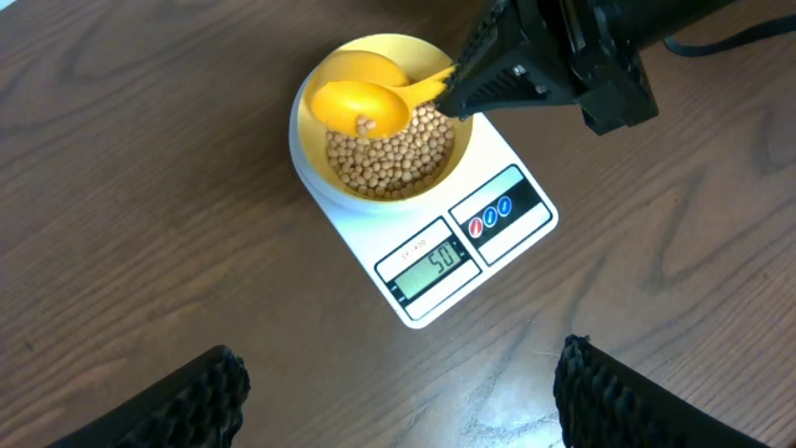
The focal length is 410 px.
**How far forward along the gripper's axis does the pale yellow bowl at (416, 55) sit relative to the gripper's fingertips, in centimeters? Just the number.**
24.2

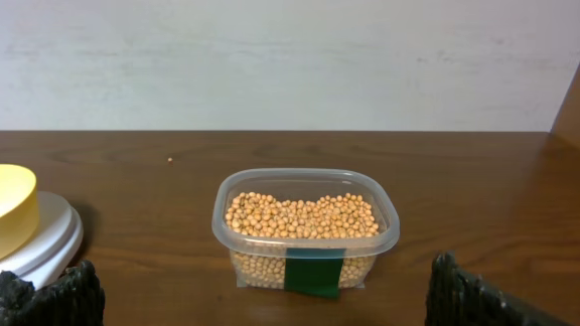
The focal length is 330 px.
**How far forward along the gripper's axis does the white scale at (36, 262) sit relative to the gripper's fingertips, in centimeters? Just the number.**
15.1

